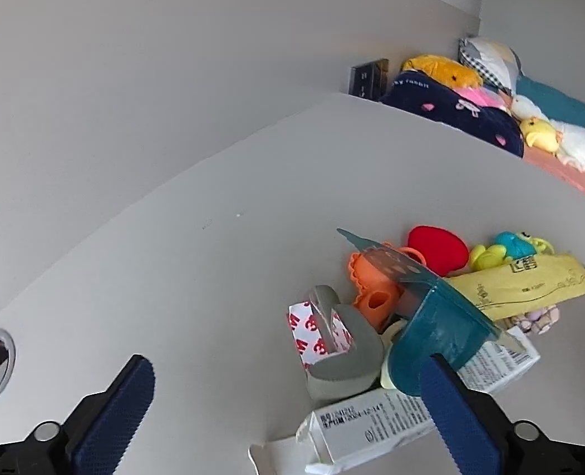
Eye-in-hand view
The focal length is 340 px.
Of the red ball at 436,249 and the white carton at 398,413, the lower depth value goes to the white carton.
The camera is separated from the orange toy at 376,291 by 19.4 cm.
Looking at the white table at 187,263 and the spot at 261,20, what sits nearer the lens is the white table at 187,263.
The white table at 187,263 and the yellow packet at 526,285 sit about 23.9 cm from each other.
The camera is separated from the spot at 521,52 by 200.8 cm.
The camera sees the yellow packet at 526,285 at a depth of 19.3 cm.
